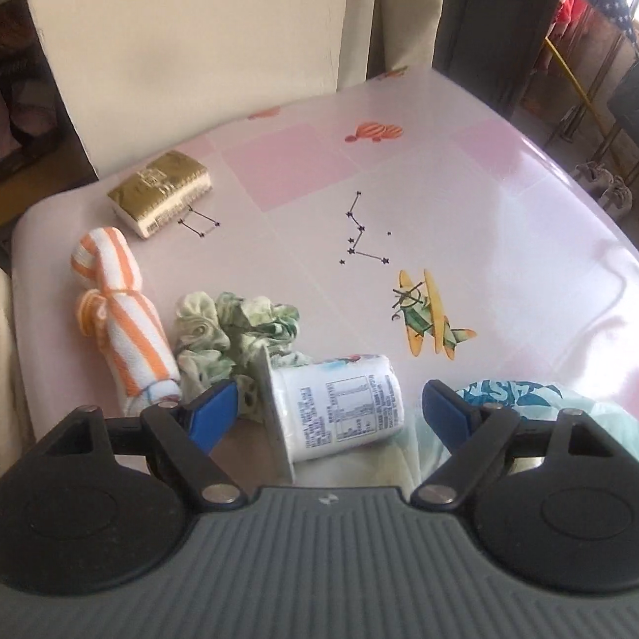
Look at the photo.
Query: In a depth map coloured red for near and blue for far, would the white cup be redder than the gold tissue pack?
Result: Yes
Query: Is it false or true that the white cup lies on the side of the green-white scrunchie opposite the left?
Result: True
Query: If paper is unrolled rightward across the image from beyond both, which of the green-white scrunchie or the white cup vanishes under it second?
Result: The white cup
Query: Which direction, left or right, would you tug the gold tissue pack to get it nearer the middle of the image?
Result: Right
Query: After mirroring the image left-to-right, which would appear higher, the green-white scrunchie or the gold tissue pack?
Result: The gold tissue pack
Query: Suppose a laser rangefinder on the camera measures both. Which reflection returns later, the gold tissue pack or the white cup?
Result: The gold tissue pack
